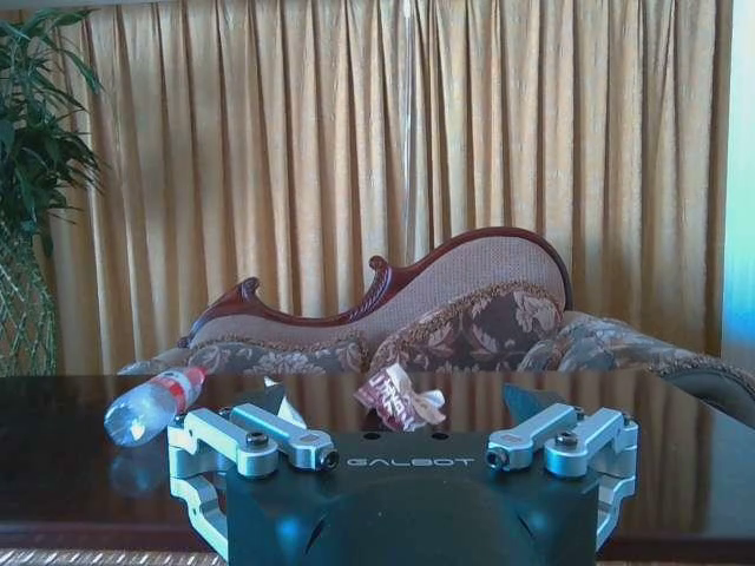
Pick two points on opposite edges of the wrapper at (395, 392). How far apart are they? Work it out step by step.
Actual span ≈ 9.6 cm
Endpoints: (375, 374), (431, 424)
Span in the image = √((431 − 375)² + (424 − 374)²) = 75 px
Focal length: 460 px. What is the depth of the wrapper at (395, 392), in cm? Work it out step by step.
Distance = focal length × actual span ÷ span in the image = 460 × 9.6 ÷ 75 = 58.9 cm
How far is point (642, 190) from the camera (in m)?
2.415
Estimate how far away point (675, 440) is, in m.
0.532
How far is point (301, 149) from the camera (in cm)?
248.8
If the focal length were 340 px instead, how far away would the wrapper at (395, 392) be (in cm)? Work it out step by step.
Distance = focal length × actual span ÷ span in the image = 340 × 9.6 ÷ 75 = 43.5 cm
